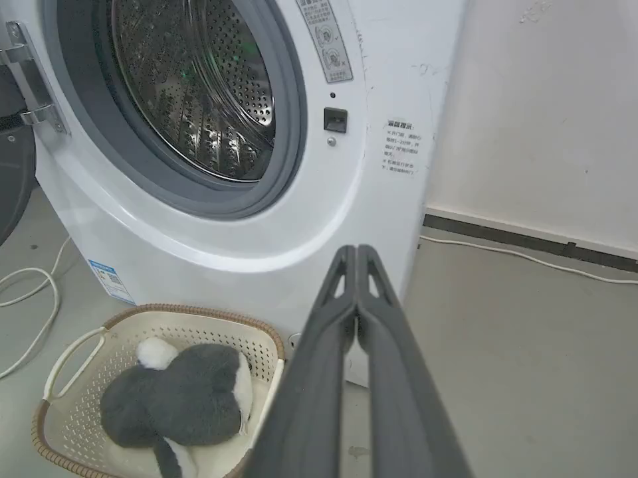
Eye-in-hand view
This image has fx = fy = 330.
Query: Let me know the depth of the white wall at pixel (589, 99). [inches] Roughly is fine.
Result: about 23 inches
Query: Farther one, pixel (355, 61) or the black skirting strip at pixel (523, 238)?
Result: the black skirting strip at pixel (523, 238)
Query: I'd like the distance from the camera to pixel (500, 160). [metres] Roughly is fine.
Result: about 0.74 metres
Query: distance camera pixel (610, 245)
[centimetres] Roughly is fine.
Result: about 74 centimetres
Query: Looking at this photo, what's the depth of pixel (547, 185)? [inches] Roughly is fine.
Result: about 29 inches
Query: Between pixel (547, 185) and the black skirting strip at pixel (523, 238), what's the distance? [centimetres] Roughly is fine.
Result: about 16 centimetres
